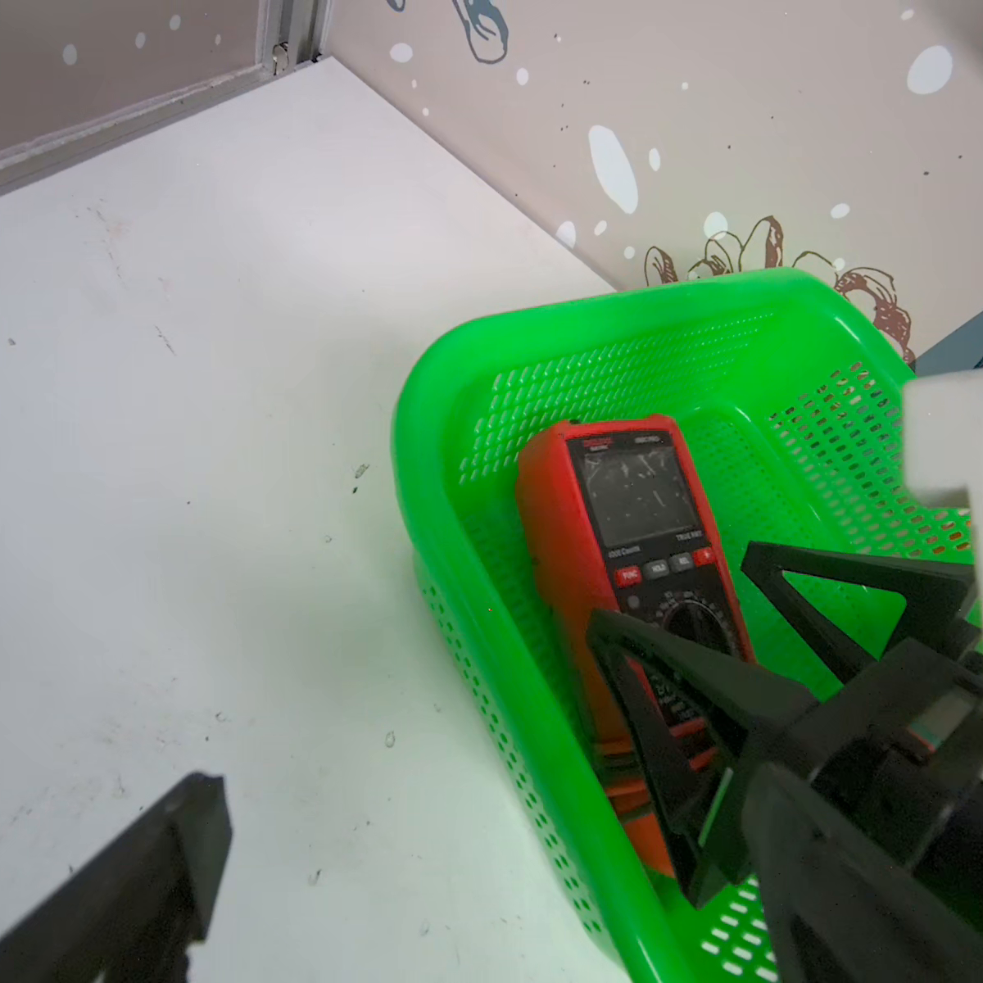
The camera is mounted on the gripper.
State whether the red multimeter appears left or right of the gripper. right
Along the gripper's pointing direction, how far is the fingertip plane from the bright green basket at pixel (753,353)? ~30.7 centimetres
how far forward along the gripper's pointing direction is the red multimeter relative to the finger tips ~14.6 centimetres
What direction, left or right, puts the gripper in line with the bright green basket? right
